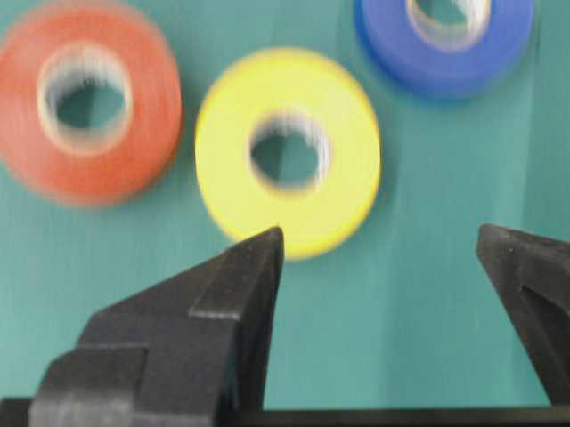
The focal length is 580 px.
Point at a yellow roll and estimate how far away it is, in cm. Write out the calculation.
Position in the image: (352, 156)
Endpoints: (195, 154), (380, 154)
Size in pixels = 380 - 195 = 185 px
Real size ~ 7.5 cm
Distance from the camera = focal length * real size / size in pixels = 580 * 7.5 / 185 = 23.5 cm
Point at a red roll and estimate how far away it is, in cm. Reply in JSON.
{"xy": [147, 124], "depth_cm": 23.0}
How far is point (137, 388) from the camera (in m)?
0.07
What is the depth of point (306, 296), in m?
0.24
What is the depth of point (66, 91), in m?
0.24
